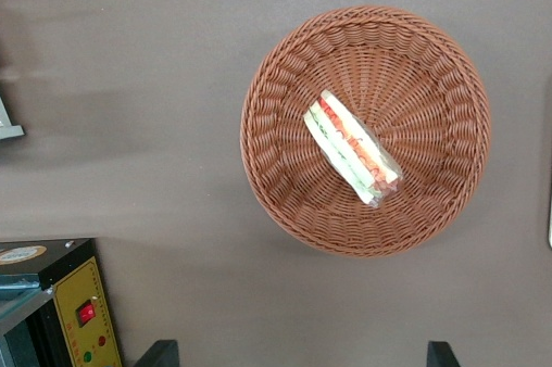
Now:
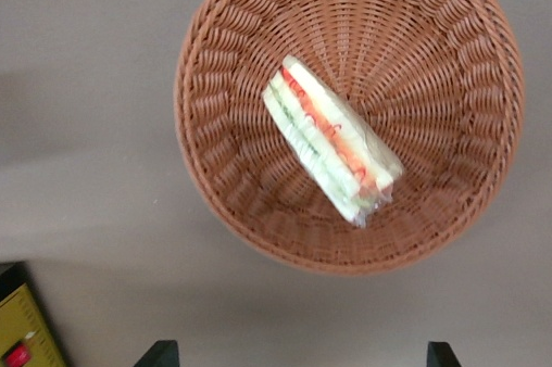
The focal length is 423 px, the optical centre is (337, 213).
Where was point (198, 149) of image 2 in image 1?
[253, 152]
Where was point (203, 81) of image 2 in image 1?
[263, 104]
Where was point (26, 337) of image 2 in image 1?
[92, 298]
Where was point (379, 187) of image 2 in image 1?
[388, 181]
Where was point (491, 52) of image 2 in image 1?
[468, 97]
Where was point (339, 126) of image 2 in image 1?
[361, 139]
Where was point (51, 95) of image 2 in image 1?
[142, 108]
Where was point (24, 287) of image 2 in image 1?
[93, 259]
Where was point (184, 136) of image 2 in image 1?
[245, 141]
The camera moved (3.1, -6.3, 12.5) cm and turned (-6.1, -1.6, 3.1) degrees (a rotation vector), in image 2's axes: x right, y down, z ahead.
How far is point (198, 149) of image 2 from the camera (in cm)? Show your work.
In image 1: (253, 152)
Lens distortion: small
Corrected for the turn = (253, 152) rotated by (6.1, 1.6, -3.1) degrees = (259, 110)
Shift in x = 259 − 198 = 61 px
Pixels from centre = 259 − 337 = -78 px
Depth = (focal length × move right − pixels from centre × move ahead) / shift = (423 × 3.1 − (-78) × 12.5) / 61 = (1311.3 − (-975)) / 61 = 2286.3 / 61 = 37.5 cm
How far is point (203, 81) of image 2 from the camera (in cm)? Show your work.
In image 1: (263, 104)
Lens distortion: small
Corrected for the turn = (263, 104) rotated by (6.1, 1.6, -3.1) degrees = (266, 59)
Shift in x = 266 − 203 = 63 px
Pixels from centre = 266 − 337 = -71 px
Depth = (focal length × move right − pixels from centre × move ahead) / shift = (423 × 3.1 − (-71) × 12.5) / 63 = (1311.3 − (-887.5)) / 63 = 2198.8 / 63 = 34.9 cm
